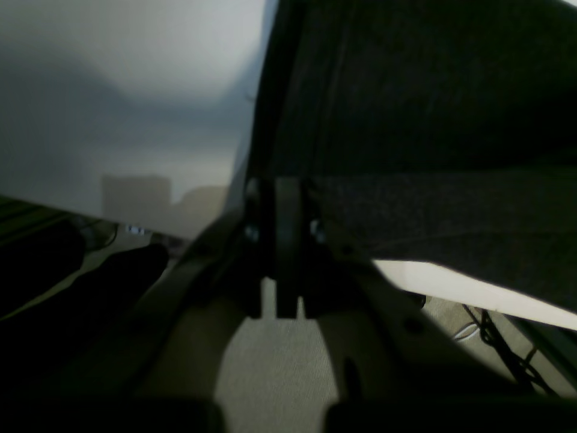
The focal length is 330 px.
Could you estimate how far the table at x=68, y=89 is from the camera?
21.4 centimetres
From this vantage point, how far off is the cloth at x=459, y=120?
19.1 centimetres
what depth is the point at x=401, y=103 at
18.5 centimetres
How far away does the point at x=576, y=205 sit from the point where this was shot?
18.0 centimetres
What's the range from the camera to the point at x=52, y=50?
20.8 centimetres
